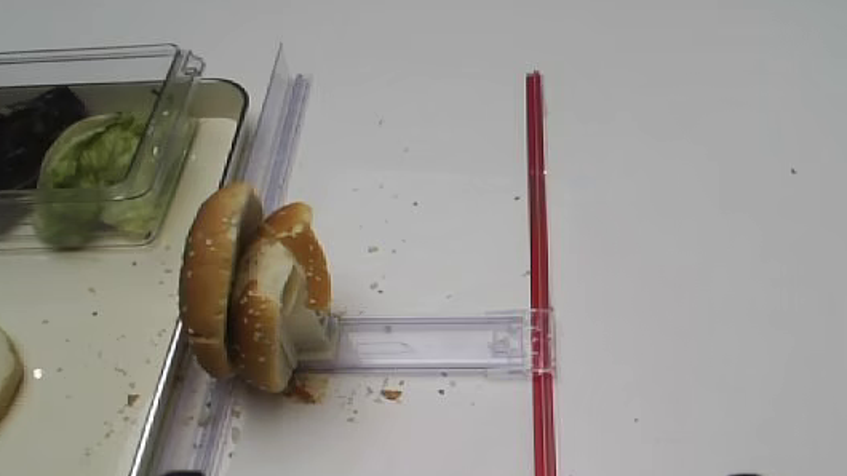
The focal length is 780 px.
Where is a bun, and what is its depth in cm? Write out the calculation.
Position in the image: (229, 218)
Edge pixels: (199, 365), (232, 184)
Size in the image = √((232 − 199)² + (365 − 184)²) = 184 px
True size ≈ 8.2 cm
Depth = focal length × true size ÷ size in the image = 780 × 8.2 ÷ 184 = 34.8 cm
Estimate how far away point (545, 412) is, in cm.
38.3
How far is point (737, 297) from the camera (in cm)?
41.9
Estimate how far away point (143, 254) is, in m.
0.462
